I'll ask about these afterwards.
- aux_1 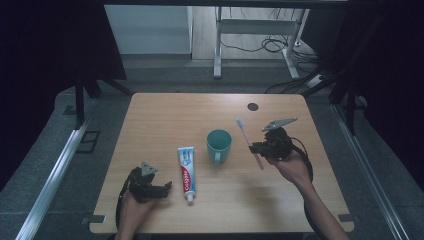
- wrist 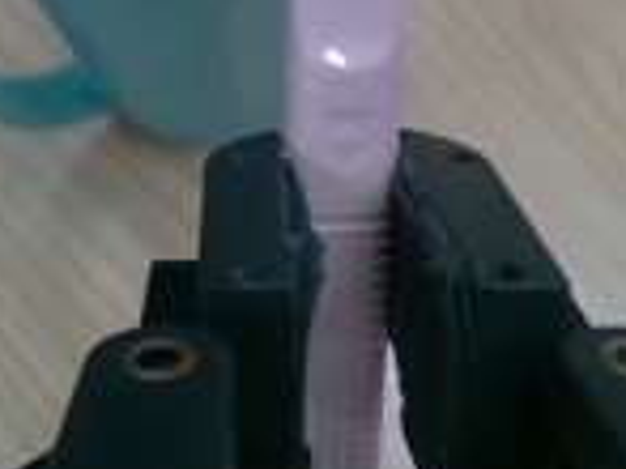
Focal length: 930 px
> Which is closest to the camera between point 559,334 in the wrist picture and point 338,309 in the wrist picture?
Point 559,334 in the wrist picture.
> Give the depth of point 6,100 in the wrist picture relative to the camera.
8.5 inches.
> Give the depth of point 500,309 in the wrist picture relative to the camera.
3.0 inches.
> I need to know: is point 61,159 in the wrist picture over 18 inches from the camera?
Nope.
